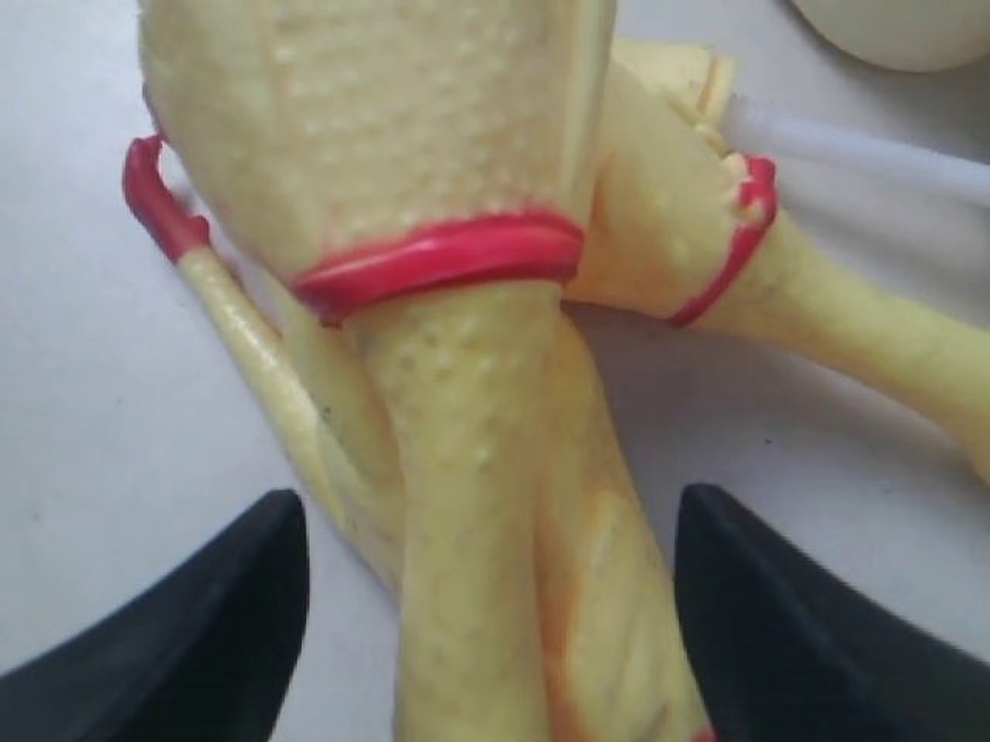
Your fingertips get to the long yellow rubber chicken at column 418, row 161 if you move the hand 0.4 in to the left, 2.2 in up and 0.6 in forward.
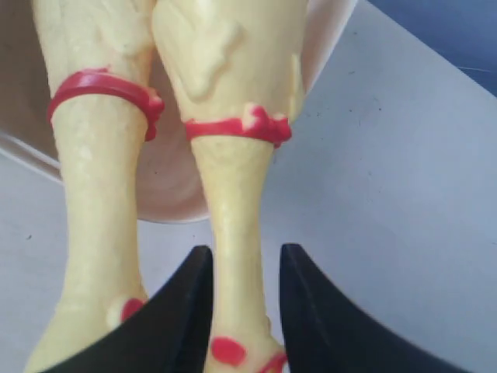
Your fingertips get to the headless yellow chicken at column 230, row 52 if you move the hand 0.2 in to the left, 2.4 in up and 2.5 in forward.
